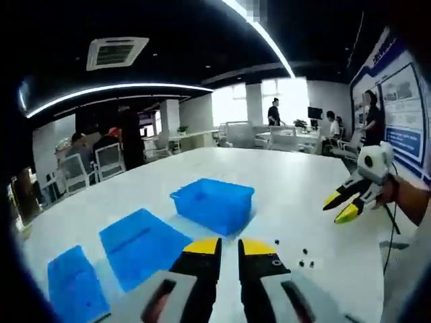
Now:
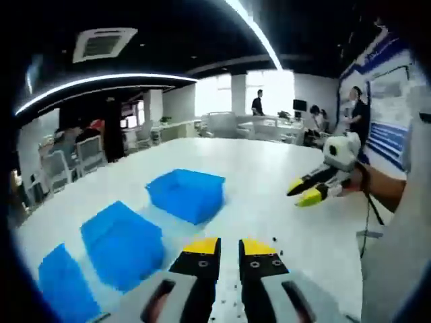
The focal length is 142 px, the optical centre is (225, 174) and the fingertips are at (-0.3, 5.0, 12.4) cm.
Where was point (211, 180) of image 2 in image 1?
[240, 190]
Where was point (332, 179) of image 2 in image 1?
[367, 193]
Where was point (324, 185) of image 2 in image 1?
[361, 200]
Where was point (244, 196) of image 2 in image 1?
[273, 207]
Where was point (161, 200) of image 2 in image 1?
[188, 209]
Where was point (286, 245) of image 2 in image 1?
[318, 258]
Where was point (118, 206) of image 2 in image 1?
[143, 213]
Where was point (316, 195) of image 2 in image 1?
[353, 211]
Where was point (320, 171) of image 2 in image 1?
[355, 183]
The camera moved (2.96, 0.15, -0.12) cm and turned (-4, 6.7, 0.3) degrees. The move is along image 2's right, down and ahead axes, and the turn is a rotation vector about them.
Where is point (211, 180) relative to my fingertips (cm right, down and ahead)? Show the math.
Match in image 1: (240, 190)
Lens distortion: small
Without the rotation = (240, 190) rotated by (4, -6.7, -0.3) degrees = (223, 180)
Disparity in x = 223 - 211 = 12 px
Pixels from centre = 223 - 225 = -2 px
Depth = (focal length * move right - pixels from centre * move ahead) / disparity = (142 * 2.96 - (-2) * (-0.12)) / 12 = (420.32 - 0.24) / 12 = 420.08 / 12 = 35.0 cm
Right of the camera: about -3.4 cm
Down from the camera: about 1.3 cm
From the fingertips = (right, down, depth) - fingertips = (-3.4, 1.3, 35.0) - (-0.3, 5.0, 12.4) = (-3.1, -3.7, 22.6) cm
Between the fingers? no
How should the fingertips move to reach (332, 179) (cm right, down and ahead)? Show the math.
Match in image 1: (367, 193)
Lens distortion: too large to triangulate
Depth: about 22.8 cm
Right of the camera: about 21.7 cm
Down from the camera: about 0.9 cm
From the fingertips = (right, down, depth) - fingertips = (21.7, 0.9, 22.8) - (-0.3, 5.0, 12.4) = (22.0, -4.1, 10.4) cm
Between the fingers? no
